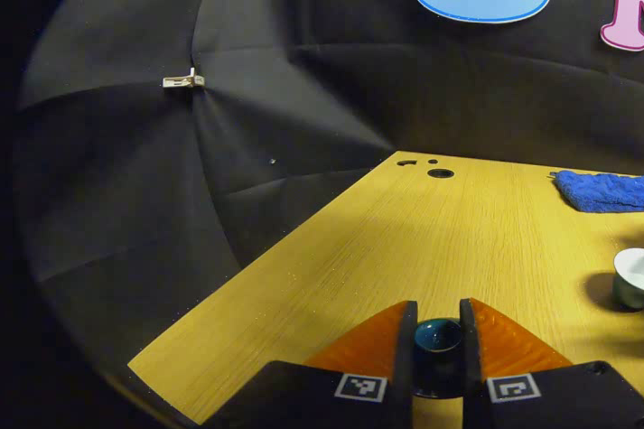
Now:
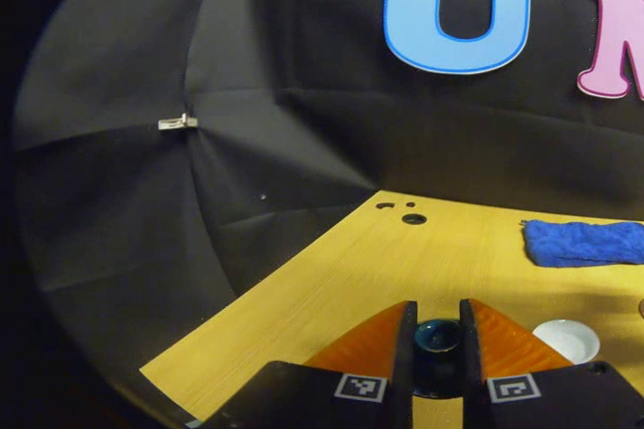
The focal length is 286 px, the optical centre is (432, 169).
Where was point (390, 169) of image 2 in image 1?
[408, 128]
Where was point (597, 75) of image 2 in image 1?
[618, 29]
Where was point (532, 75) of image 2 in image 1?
[557, 28]
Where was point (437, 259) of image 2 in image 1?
[477, 208]
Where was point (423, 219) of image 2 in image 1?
[449, 173]
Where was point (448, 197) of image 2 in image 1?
[469, 155]
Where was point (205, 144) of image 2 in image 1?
[212, 105]
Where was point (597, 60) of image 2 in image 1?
[617, 15]
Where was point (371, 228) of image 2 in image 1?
[395, 183]
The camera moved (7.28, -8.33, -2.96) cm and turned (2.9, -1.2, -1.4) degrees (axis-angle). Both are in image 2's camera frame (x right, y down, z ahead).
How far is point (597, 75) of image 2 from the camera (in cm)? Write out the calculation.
Same point in image 1: (618, 29)
Lens distortion: too large to triangulate
Estimated depth ≈ 47.8 cm
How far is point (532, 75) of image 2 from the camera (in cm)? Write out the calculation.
Same point in image 1: (557, 28)
Lens distortion: too large to triangulate
Estimated depth ≈ 51.9 cm
